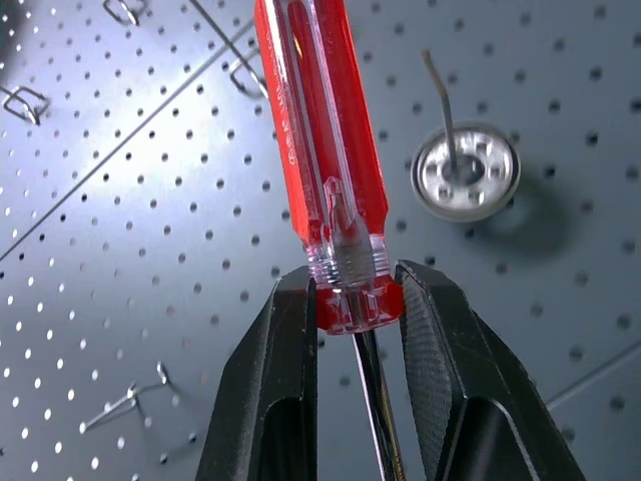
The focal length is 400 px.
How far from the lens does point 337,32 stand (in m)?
0.104

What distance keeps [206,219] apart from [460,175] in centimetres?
17.8

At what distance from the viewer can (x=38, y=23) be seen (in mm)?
408

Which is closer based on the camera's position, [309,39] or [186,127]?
[309,39]

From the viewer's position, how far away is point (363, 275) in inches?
3.86

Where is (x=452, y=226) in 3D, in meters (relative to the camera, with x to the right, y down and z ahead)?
(0.076, -0.008, 0.225)

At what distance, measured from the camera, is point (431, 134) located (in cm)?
24.1

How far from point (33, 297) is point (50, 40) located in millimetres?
260

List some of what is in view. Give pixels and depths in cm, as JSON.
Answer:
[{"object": "slim red-handled screwdriver", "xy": [321, 149], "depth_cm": 10.0}, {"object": "small white tape", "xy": [467, 169], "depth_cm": 21.6}]

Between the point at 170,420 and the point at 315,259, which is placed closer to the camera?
the point at 315,259

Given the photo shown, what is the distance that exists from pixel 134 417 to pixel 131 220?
149mm

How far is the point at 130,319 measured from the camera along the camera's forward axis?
0.977 ft

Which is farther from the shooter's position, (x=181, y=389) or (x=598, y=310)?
(x=181, y=389)

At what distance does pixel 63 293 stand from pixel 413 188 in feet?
0.972

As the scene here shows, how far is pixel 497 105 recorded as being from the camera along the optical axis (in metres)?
0.232

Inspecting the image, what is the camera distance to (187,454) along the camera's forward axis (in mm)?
260

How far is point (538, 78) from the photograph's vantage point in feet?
0.746

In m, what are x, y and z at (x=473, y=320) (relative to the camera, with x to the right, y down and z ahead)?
(0.028, 0.014, 0.072)
